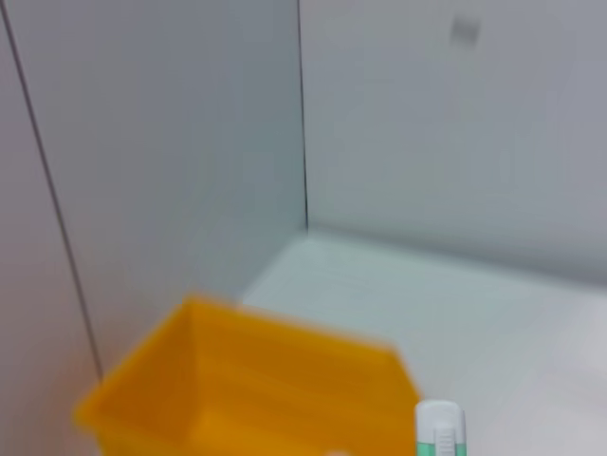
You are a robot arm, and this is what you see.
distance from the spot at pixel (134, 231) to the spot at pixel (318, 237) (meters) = 0.388
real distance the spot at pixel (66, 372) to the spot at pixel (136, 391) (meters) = 0.066
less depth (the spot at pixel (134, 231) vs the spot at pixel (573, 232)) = spot at pixel (134, 231)
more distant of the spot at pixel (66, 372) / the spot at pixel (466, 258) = spot at pixel (466, 258)
